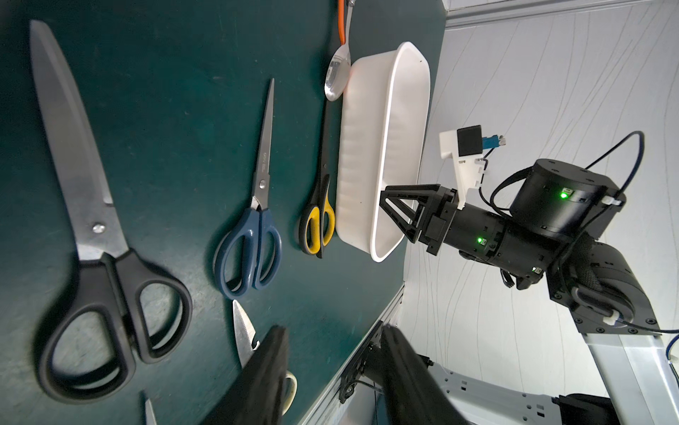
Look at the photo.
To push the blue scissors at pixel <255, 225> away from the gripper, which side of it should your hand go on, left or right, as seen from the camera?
right
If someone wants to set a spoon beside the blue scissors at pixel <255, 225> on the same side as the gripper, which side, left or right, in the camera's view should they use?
right
